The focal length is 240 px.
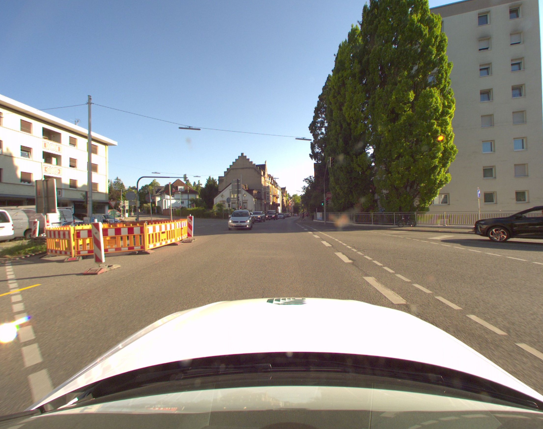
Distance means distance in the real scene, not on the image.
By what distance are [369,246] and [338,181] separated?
17794 millimetres

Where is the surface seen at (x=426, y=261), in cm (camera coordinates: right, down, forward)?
(428, 128, 640)

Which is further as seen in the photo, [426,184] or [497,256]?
[426,184]

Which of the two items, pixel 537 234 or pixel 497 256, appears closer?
pixel 497 256

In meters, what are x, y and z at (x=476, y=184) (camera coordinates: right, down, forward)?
(22.22, -3.24, 24.61)

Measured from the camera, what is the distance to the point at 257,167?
246 feet

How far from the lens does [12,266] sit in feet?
26.5

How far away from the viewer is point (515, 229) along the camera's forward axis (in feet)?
32.1

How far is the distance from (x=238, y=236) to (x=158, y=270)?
753 centimetres

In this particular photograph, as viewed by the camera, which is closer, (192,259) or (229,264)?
(229,264)

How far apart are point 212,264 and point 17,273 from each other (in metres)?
5.22

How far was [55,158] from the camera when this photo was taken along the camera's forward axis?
3081 cm

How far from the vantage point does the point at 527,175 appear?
76.2 ft

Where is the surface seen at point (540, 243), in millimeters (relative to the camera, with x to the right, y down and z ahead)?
(11257, 1197, 9409)

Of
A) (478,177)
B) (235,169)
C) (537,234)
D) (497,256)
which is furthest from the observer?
(235,169)

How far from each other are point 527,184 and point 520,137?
4953 millimetres

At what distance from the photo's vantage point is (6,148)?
82.2 ft

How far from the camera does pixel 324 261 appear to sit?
6731 mm

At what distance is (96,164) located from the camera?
3632 centimetres

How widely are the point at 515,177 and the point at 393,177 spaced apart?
15.6m

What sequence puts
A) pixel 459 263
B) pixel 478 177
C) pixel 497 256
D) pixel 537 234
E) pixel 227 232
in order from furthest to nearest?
pixel 478 177
pixel 227 232
pixel 537 234
pixel 497 256
pixel 459 263

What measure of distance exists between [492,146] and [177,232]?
3232 centimetres

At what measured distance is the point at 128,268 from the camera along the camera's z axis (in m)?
6.69
